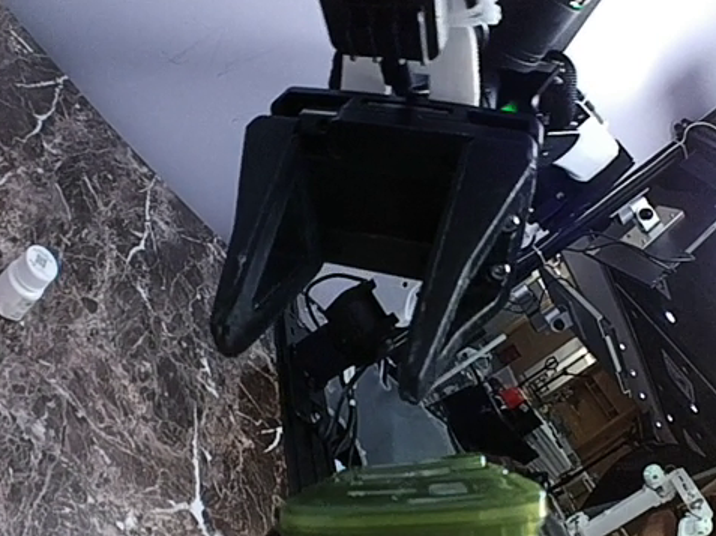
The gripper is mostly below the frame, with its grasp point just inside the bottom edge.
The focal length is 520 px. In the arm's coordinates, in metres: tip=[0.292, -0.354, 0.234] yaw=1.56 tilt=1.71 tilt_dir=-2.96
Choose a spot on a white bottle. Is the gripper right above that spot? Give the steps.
White bottle: pixel (20, 286)
Where the gripper would land: (415, 524)
Offset right in the picture ≈ -0.148 m
Offset up in the picture ≈ 0.164 m
Picture right, in the arm's axes = (cos(yaw), sin(yaw)) = (cos(1.56), sin(1.56)) = (0.011, 1.000)
Picture up, in the arm's axes = (-sin(yaw), cos(yaw)) = (-1.000, 0.011)
Move = offset right × picture right + offset up × picture up = -0.148 × (0.011, 1.000) + 0.164 × (-1.000, 0.011) = (-0.166, -0.146) m
Goal = tip + move = (0.292, -0.354) + (-0.166, -0.146) = (0.126, -0.500) m
Length of the move = √((-0.166)² + (-0.146)²) = 0.221 m
Lined up (within 0.02 m)? 0.221 ≥ 0.02, so no
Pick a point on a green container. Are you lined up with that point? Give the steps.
Green container: pixel (437, 535)
Where the gripper would land: (415, 524)
Offset right in the picture ≈ -0.014 m (measured parallel to the ground, though from here the point appears right of the landing spot)
Offset up in the picture ≈ -0.024 m
Picture right, in the arm's axes = (cos(yaw), sin(yaw)) = (cos(1.56), sin(1.56)) = (0.011, 1.000)
Picture up, in the arm's axes = (-sin(yaw), cos(yaw)) = (-1.000, 0.011)
Move = offset right × picture right + offset up × picture up = -0.014 × (0.011, 1.000) + (-0.024) × (-1.000, 0.011) = (0.024, -0.014) m
Goal = tip + move = (0.292, -0.354) + (0.024, -0.014) = (0.316, -0.368) m
Length of the move = √(0.024² + (-0.014)²) = 0.028 m
Lined up (within 0.02 m)? 0.028 ≥ 0.02, so no
